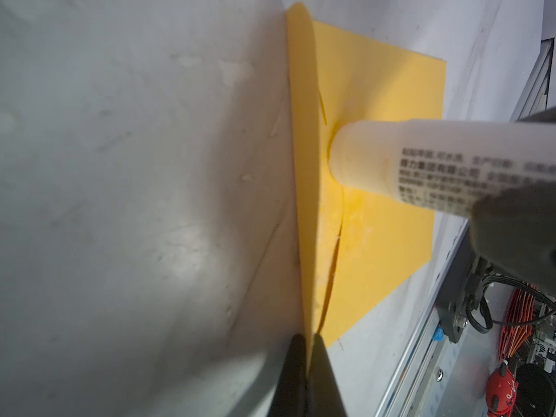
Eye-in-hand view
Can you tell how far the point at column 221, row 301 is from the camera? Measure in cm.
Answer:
That's 7.6 centimetres.
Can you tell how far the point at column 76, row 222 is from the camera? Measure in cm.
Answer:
That's 5.3 centimetres.
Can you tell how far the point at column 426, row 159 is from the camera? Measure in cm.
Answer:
That's 6.6 centimetres.
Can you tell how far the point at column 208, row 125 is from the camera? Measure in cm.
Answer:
That's 6.3 centimetres.
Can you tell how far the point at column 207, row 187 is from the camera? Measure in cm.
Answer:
That's 6.7 centimetres.
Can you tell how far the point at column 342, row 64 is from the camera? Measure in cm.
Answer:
That's 8.4 centimetres.
